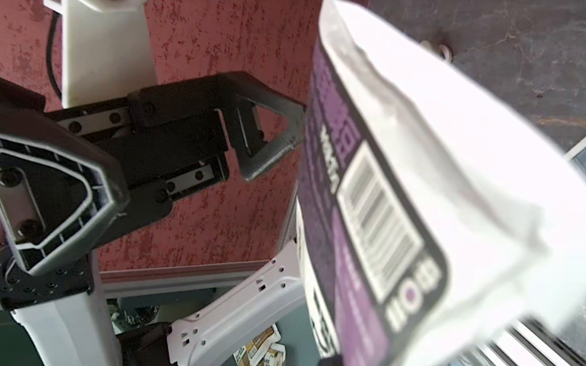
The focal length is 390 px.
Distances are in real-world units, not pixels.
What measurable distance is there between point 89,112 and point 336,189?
7.14 inches

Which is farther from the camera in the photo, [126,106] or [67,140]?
[126,106]

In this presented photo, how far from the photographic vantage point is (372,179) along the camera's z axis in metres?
0.078

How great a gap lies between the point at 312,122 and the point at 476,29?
43.7 centimetres

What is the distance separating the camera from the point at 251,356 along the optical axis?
0.874m

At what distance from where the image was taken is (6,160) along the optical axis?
17.1 cm

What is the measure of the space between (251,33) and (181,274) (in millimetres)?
450

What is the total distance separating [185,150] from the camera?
0.806ft

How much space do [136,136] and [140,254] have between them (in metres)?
0.579

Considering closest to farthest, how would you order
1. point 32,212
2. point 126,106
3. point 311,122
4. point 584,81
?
point 311,122, point 32,212, point 126,106, point 584,81

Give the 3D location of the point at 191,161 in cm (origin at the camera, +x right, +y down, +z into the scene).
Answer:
(-6.1, -1.3, 24.8)

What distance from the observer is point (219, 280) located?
82.8cm

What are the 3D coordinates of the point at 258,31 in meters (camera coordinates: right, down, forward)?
(-0.055, -0.242, 0.654)

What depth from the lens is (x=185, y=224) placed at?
769 mm

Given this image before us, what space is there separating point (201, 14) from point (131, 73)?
423 mm

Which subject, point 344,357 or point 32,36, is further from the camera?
point 32,36

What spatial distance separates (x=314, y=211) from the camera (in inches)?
4.26

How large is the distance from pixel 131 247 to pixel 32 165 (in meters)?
0.607

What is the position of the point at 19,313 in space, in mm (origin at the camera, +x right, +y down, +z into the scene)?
(-201, 90, 320)

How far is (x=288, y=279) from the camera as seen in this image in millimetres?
463

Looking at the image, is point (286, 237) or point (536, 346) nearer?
point (536, 346)

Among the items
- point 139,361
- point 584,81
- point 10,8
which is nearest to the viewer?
point 584,81

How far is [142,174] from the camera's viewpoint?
232 mm
